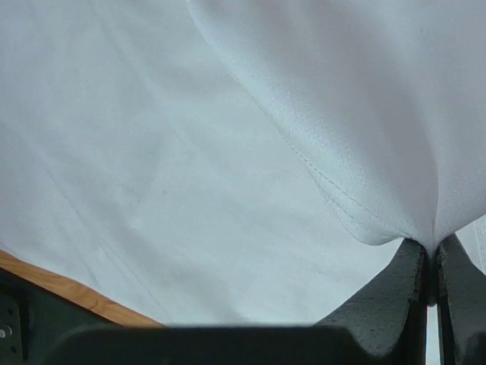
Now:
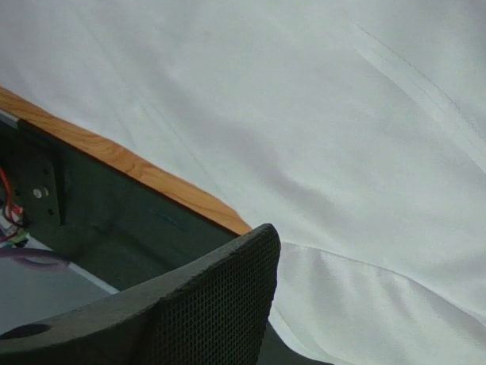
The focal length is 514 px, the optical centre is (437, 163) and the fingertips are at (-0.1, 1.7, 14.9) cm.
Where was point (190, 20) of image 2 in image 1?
[149, 181]
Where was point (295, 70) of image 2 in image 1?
[241, 222]
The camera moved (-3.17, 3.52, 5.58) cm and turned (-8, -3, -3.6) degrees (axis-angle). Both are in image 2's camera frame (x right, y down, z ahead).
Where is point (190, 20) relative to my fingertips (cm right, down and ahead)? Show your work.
Same point in image 1: (149, 181)
Lens distortion: small
With the camera's turn undone = (149, 181) rotated by (8, 3, 3.6) degrees = (183, 93)
Shift in y = 93 − 20 = 73 px
Pixels from centre = 93 − 163 = -70 px
Depth = (focal length × move down − pixels from centre × move ahead) / shift = (514 × 3.52 − (-70) × 5.58) / 73 = (1809.28 − (-390.6)) / 73 = 2199.88 / 73 = 30.1 cm
Right of the camera ≈ -14.6 cm
Down from the camera ≈ -8.5 cm
Offset = (right, down, depth) − fingertips = (-14.6, -8.5, 30.1) − (-0.1, 1.7, 14.9) = (-14.5, -10.2, 15.2) cm
Is that point where the fingertips would close? no
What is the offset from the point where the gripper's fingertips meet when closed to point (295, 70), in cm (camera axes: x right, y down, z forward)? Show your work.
Same point in image 1: (241, 222)
Lens distortion: small
With the camera's turn undone = (241, 222) rotated by (8, 3, 3.6) degrees = (271, 138)
Shift in y = 138 − 70 = 68 px
Pixels from centre = 138 − 163 = -25 px
Depth = (focal length × move down − pixels from centre × move ahead) / shift = (514 × 3.52 − (-25) × 5.58) / 68 = (1809.28 − (-139.5)) / 68 = 1948.78 / 68 = 28.7 cm
Right of the camera = (x − centre x) × depth / focal length = (295 − 437) × 28.7 / 514 = -7.9 cm
Down from the camera = (y − centre y) × depth / focal length = (70 − 163) × 28.7 / 514 = -5.2 cm
Offset = (right, down, depth) − fingertips = (-7.9, -5.2, 28.7) − (-0.1, 1.7, 14.9) = (-7.8, -6.9, 13.8) cm
Is that point where the fingertips would close? no
